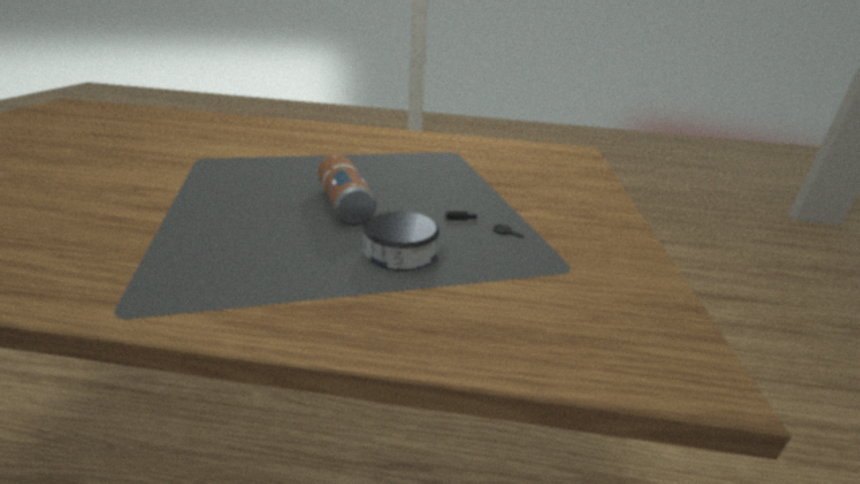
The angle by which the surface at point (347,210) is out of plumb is 0°.
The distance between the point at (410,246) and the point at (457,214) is 14.6 centimeters.
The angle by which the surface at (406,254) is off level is 89°.
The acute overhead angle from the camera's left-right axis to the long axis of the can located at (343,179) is 69°.
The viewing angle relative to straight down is 62°.
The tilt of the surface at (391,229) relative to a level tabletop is 0°.
